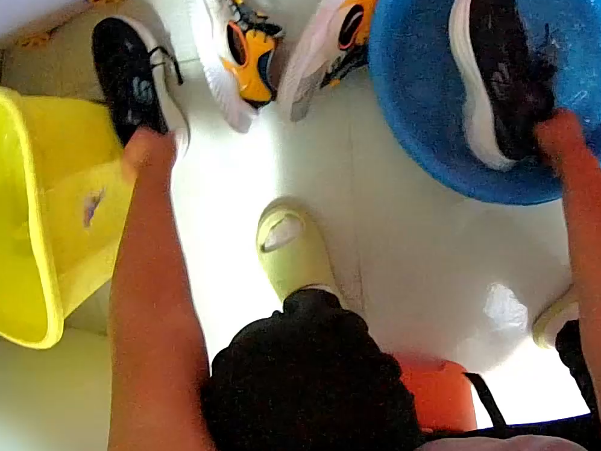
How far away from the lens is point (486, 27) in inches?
15.35

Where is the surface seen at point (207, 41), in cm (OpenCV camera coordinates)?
(-13.9, -23.8, 44.9)

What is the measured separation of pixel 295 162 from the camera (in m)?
0.575

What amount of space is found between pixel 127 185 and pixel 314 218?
292 mm

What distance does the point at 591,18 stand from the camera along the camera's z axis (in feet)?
1.107

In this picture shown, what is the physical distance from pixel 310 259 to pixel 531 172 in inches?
13.96

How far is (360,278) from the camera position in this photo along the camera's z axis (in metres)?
0.621

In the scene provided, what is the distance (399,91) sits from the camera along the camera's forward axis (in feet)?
1.393

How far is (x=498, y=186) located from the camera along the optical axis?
1.481 feet

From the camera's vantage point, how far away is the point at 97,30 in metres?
0.505

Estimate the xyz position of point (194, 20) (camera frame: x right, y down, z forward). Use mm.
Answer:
(-159, -264, 433)

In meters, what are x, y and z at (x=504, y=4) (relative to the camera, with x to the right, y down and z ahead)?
(0.254, -0.301, 0.378)

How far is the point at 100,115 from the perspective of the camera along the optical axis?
1.572ft

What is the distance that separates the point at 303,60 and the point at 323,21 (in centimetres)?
5.7

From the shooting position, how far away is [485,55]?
40.0 cm

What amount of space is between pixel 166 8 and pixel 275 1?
0.643 ft
